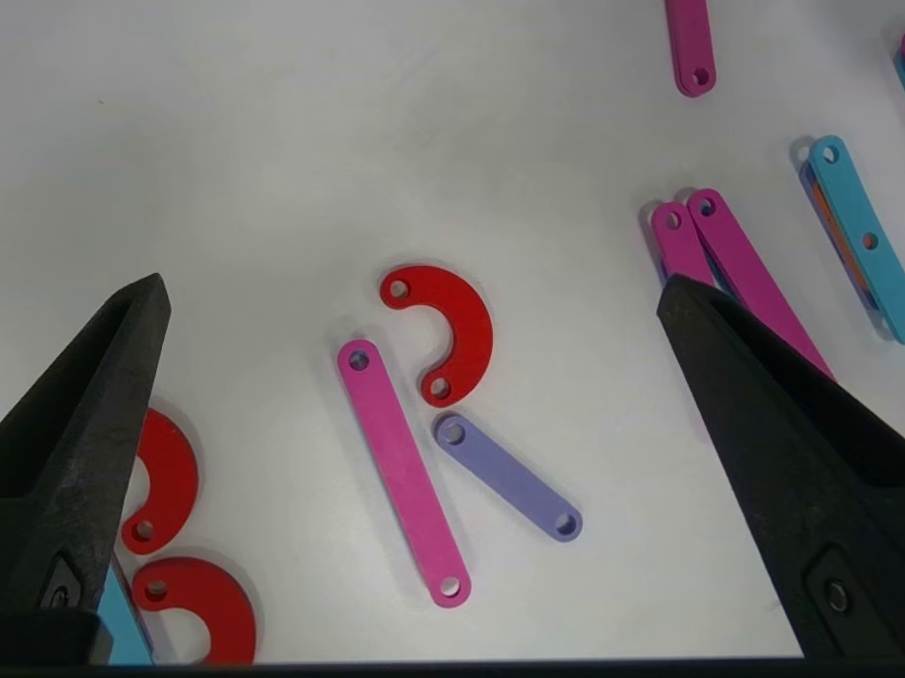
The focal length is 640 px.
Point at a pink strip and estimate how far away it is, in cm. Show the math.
Location: (369, 388)
Opposite edges: (350, 342), (457, 605)
Span in the image = sqrt((457 - 350)**2 + (605 - 342)**2) = 284 px
Actual span ~ 13.2 cm
Depth = focal length * actual span / span in the image = 640 * 13.2 / 284 = 29.7 cm
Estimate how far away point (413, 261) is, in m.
0.31
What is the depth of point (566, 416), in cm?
31.4
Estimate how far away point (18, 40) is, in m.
0.29
